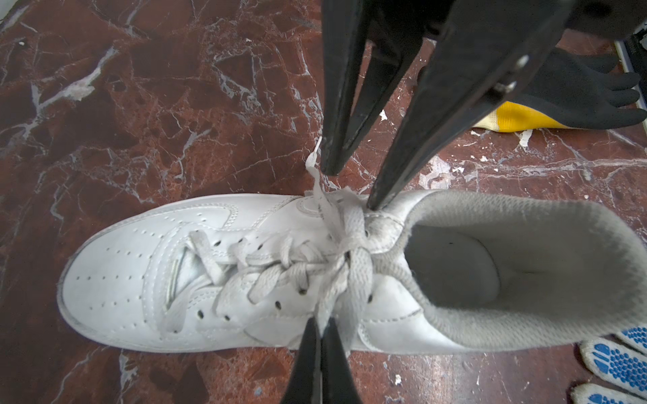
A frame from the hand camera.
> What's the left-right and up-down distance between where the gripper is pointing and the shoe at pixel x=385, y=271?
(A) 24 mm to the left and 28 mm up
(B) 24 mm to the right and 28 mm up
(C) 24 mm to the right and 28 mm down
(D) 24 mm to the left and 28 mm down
(B) 24 mm to the right and 28 mm up
